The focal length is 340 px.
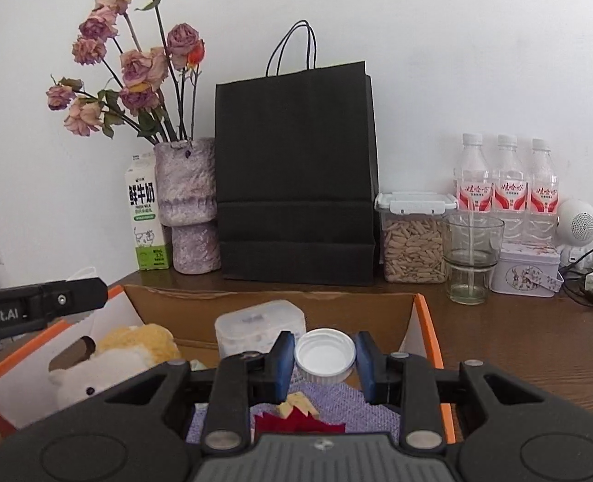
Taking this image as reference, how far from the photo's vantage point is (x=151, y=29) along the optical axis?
0.62m

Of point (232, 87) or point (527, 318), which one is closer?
point (527, 318)

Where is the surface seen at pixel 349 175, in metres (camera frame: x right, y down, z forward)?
(0.072, -0.091, 0.464)

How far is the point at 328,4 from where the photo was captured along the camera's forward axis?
506 mm

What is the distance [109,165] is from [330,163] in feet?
1.94

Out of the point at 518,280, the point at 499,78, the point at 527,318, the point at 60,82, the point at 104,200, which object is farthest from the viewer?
the point at 104,200

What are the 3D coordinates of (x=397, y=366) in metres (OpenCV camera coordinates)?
(0.029, 0.037, 0.093)

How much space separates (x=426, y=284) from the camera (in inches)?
18.69

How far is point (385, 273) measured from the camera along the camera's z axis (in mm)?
498

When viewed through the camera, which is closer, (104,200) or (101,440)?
(101,440)

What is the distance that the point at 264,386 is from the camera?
0.291ft

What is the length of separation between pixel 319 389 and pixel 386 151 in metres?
0.43

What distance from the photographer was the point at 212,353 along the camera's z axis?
34.2 cm

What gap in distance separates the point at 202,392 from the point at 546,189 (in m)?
0.55

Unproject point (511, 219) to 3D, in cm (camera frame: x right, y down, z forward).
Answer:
(33.2, -3.7, 45.6)

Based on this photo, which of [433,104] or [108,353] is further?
[433,104]

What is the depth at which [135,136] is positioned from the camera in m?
0.70

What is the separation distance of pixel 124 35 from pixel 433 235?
32.20 inches

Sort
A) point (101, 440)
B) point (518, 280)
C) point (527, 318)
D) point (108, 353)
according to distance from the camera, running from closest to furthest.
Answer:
point (101, 440) < point (108, 353) < point (527, 318) < point (518, 280)

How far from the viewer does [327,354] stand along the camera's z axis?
12.3 cm

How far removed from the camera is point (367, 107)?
430 millimetres

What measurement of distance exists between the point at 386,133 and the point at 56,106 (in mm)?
646

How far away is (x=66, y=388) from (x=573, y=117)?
0.75 metres
